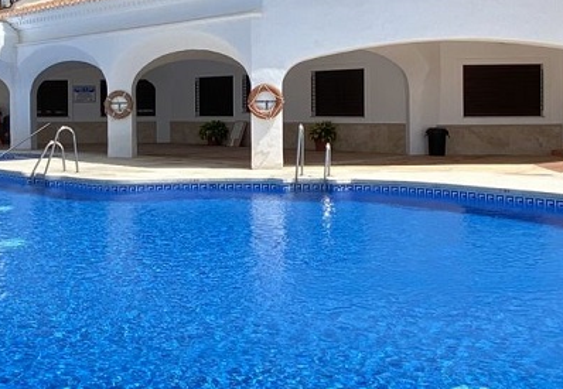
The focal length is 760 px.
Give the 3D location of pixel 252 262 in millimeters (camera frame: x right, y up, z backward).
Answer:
(-372, -834, -9709)

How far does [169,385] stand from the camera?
19.0ft

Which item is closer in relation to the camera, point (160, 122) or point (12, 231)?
point (12, 231)

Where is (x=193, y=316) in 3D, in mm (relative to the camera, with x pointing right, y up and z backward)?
(-860, -1157, -7493)

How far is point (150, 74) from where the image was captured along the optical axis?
2645cm

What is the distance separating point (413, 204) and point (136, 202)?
17.1ft

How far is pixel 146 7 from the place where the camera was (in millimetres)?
19676

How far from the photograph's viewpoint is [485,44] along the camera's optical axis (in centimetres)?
2056

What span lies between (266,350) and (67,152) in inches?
755

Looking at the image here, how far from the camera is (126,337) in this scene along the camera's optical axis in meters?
6.85

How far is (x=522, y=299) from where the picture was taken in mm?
8037

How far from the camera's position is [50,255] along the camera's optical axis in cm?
1015

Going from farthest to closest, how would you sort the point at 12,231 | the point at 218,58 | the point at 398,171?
the point at 218,58 > the point at 398,171 > the point at 12,231

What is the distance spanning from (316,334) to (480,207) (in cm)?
749

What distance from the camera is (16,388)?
574 centimetres

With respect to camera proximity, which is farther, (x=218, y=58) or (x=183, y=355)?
(x=218, y=58)

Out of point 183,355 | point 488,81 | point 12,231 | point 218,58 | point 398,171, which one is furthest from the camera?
point 218,58

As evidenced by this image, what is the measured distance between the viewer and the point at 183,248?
1060cm

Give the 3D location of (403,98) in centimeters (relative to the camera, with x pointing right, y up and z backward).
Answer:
(347, 277, -2161)

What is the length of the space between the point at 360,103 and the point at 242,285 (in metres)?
14.7

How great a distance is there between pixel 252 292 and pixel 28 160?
1403 centimetres

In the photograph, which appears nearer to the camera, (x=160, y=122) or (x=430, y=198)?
(x=430, y=198)

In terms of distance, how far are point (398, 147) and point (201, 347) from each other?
16018 mm
